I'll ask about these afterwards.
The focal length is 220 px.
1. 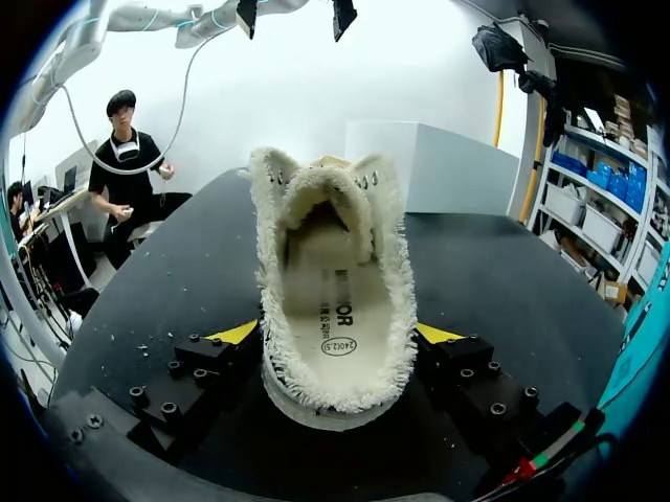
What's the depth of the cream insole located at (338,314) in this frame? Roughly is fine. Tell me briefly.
That's 12 cm.

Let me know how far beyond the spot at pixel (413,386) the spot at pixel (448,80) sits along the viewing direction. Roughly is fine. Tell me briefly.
by 106 cm

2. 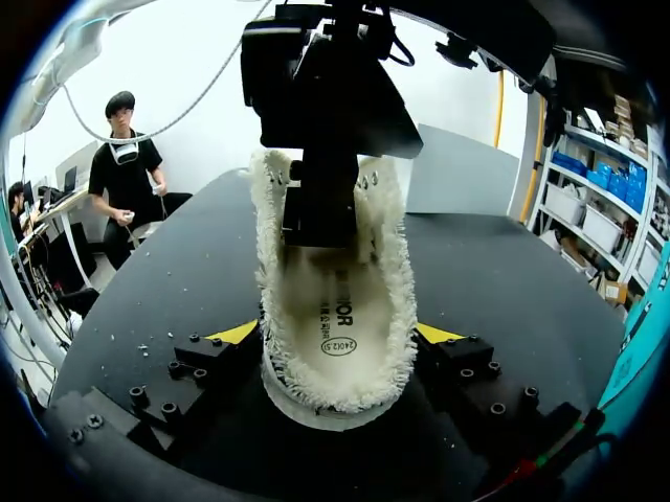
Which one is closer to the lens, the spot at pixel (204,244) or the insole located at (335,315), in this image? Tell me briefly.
The nearer one is the insole located at (335,315).

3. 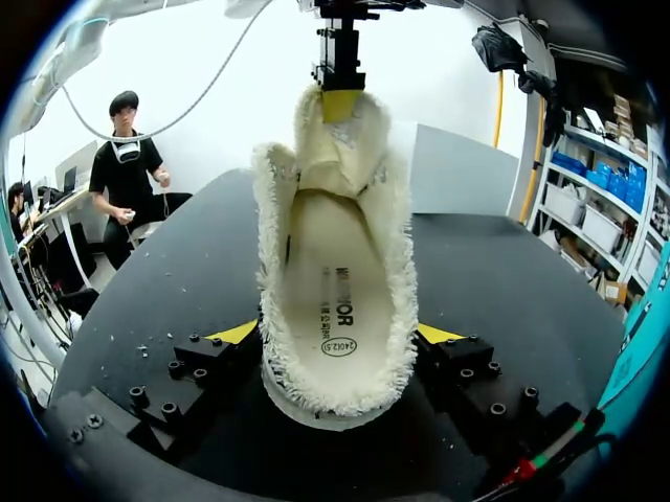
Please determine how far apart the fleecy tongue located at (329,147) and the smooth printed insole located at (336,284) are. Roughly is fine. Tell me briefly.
Around 10 cm, point to point.

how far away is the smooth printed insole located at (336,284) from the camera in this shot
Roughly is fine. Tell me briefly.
Roughly 14 cm.

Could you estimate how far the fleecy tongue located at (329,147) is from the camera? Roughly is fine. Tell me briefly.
15 cm, roughly.

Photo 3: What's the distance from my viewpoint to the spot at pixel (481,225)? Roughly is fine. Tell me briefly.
I'd say 32 cm.

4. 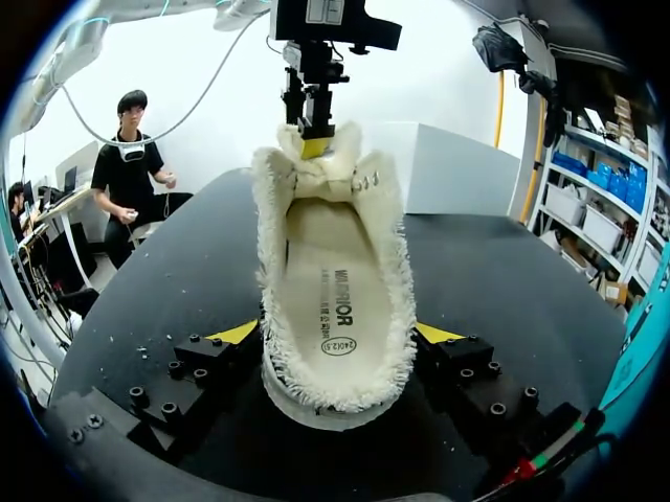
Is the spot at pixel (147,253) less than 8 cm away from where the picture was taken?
no

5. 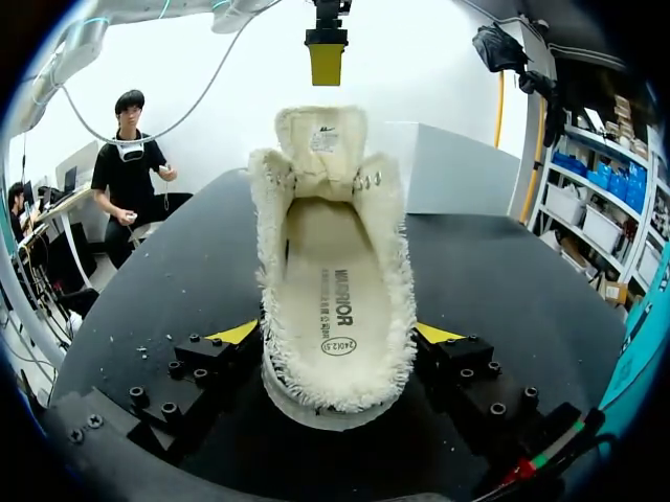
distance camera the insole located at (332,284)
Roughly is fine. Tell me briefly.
14 cm, roughly.

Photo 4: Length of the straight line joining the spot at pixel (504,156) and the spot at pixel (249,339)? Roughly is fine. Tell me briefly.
The distance is about 47 cm.

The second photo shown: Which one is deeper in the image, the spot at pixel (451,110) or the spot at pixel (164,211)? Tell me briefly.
The spot at pixel (451,110), I'd say.

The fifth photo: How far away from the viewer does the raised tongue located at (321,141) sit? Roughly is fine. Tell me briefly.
The raised tongue located at (321,141) sits about 16 cm away.

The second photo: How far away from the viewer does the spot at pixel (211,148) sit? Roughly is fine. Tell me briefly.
127 cm or so.

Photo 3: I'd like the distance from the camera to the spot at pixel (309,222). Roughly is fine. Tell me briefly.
Roughly 17 cm from the viewpoint.

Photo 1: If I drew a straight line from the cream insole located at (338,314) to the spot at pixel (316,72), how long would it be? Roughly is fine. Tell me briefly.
About 158 cm apart.

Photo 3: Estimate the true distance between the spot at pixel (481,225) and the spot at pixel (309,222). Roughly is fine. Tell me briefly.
About 32 cm.

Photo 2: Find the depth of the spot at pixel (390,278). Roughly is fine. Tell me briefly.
The camera is 10 cm from the spot at pixel (390,278).

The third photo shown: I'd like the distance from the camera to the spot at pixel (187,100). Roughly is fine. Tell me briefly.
I'd estimate 104 cm.

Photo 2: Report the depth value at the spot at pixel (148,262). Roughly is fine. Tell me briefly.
It's 18 cm away.

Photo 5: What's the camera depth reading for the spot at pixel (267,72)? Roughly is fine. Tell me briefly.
It's 107 cm away.

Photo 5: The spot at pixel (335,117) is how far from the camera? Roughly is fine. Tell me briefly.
The depth is 15 cm.

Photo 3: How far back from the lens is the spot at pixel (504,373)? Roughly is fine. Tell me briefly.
Looks like 10 cm.

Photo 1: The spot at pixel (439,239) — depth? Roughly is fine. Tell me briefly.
Roughly 26 cm.

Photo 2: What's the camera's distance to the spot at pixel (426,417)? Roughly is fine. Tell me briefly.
That's 8 cm.

